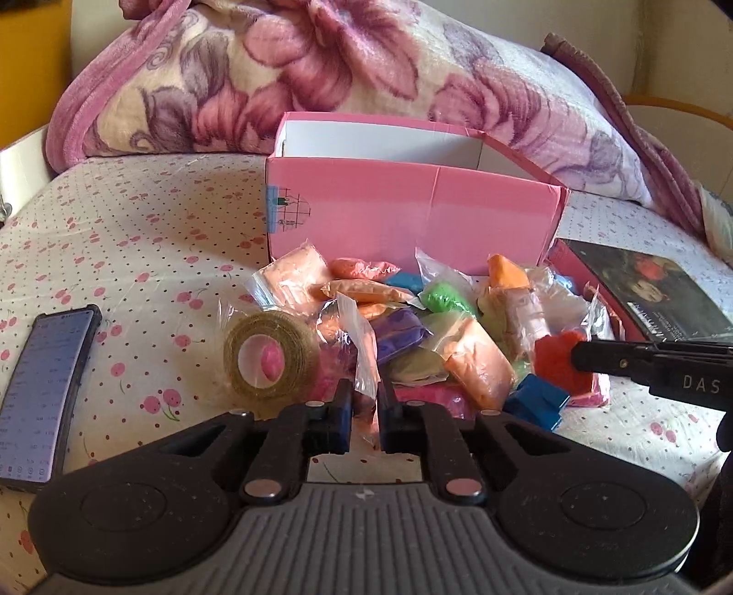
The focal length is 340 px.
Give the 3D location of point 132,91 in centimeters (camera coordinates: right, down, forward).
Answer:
(-44.2, -40.9, 44.8)

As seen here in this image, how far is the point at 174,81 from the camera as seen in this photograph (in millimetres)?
464

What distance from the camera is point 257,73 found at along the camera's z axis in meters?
0.472

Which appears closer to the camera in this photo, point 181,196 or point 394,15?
point 181,196

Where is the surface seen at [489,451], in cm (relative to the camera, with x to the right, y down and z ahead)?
(3.2, 3.8, 7.8)

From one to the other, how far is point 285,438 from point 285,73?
59.5 centimetres

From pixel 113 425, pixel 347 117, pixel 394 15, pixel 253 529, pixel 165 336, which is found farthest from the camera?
pixel 394 15

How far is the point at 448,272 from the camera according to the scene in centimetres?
27.0

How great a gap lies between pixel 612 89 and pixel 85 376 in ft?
3.660

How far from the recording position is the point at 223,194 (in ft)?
1.337

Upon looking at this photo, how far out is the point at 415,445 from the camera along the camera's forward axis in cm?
9.6

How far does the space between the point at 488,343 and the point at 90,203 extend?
1.746 feet

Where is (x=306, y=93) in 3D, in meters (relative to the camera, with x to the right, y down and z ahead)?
(-0.095, -0.356, 0.495)

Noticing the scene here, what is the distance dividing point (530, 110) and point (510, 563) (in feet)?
2.243

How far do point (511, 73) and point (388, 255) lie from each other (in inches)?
20.33

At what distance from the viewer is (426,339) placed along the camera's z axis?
0.655ft

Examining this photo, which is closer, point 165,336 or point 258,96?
point 165,336

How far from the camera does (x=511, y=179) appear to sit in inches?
10.13

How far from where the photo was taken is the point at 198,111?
19.22 inches

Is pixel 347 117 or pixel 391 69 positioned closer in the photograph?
pixel 347 117

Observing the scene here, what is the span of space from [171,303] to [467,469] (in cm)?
25.4

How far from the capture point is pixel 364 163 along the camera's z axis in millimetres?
236

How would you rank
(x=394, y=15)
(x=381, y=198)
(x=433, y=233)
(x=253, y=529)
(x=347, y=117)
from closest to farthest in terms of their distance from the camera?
(x=253, y=529) → (x=381, y=198) → (x=433, y=233) → (x=347, y=117) → (x=394, y=15)
